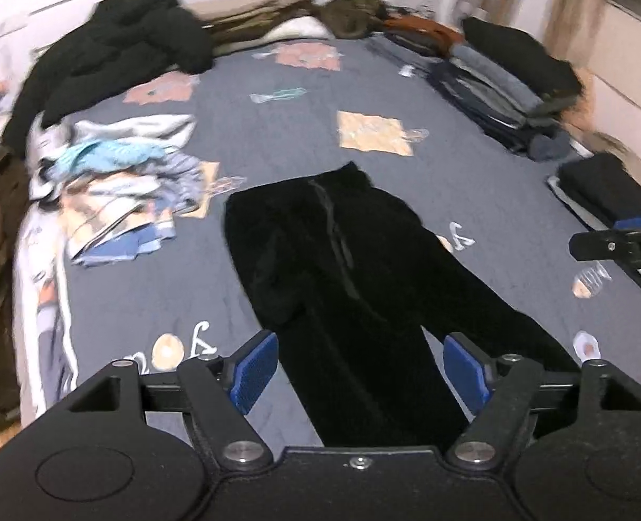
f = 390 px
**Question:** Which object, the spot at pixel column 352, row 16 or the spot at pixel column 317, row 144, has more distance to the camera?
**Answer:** spot at pixel column 352, row 16

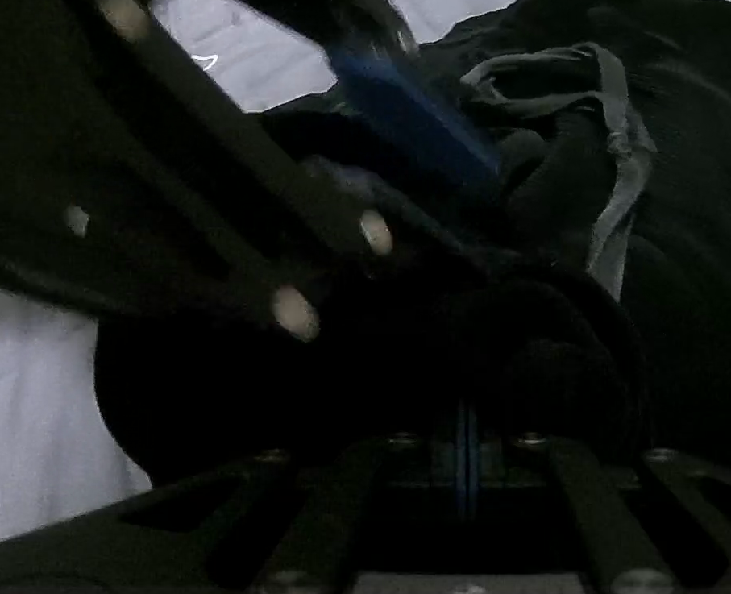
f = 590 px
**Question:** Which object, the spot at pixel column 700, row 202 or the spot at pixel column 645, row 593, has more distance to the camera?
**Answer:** spot at pixel column 700, row 202

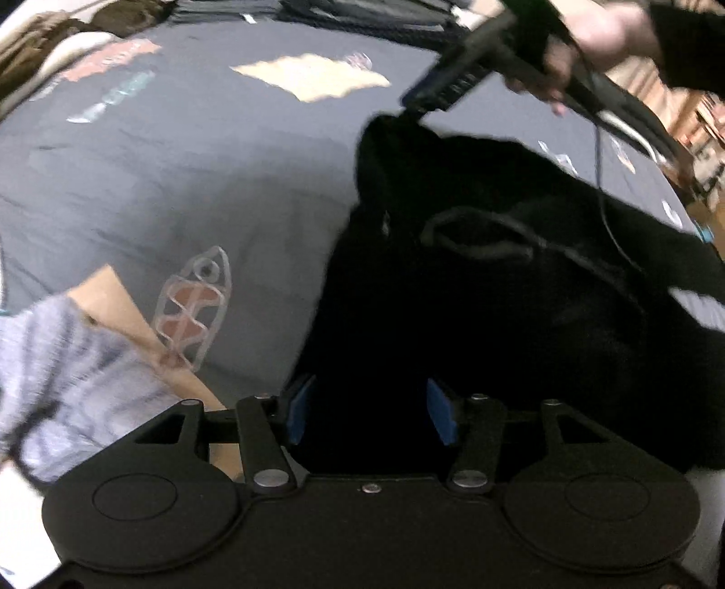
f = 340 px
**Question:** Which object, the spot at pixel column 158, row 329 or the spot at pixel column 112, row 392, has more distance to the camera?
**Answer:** spot at pixel column 158, row 329

